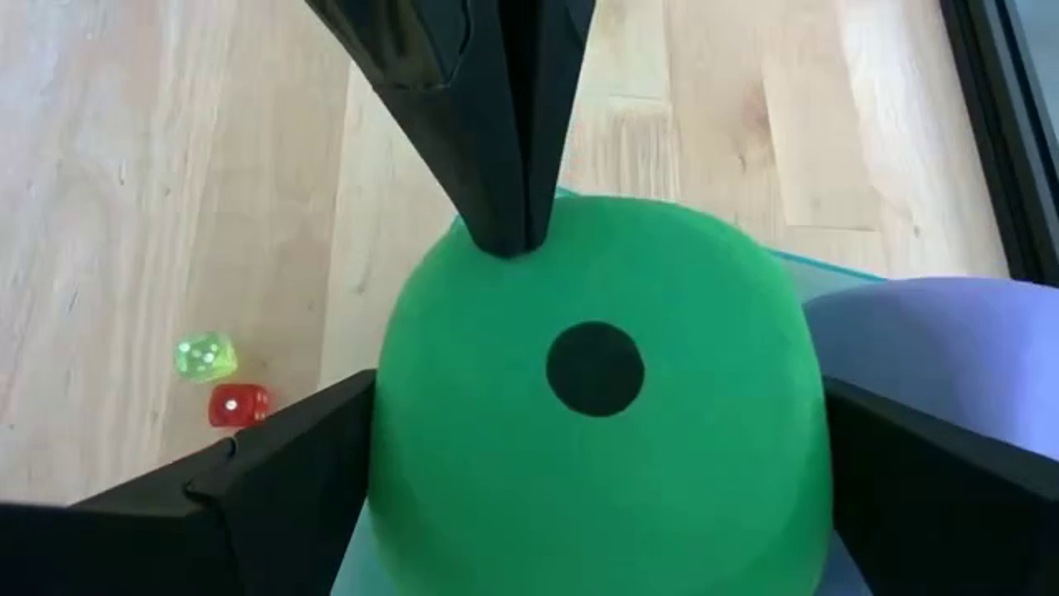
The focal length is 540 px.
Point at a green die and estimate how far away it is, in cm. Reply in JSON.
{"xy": [598, 398], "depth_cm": 8.0}
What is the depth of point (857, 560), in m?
0.086
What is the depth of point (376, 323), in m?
0.199
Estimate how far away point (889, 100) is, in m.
0.269
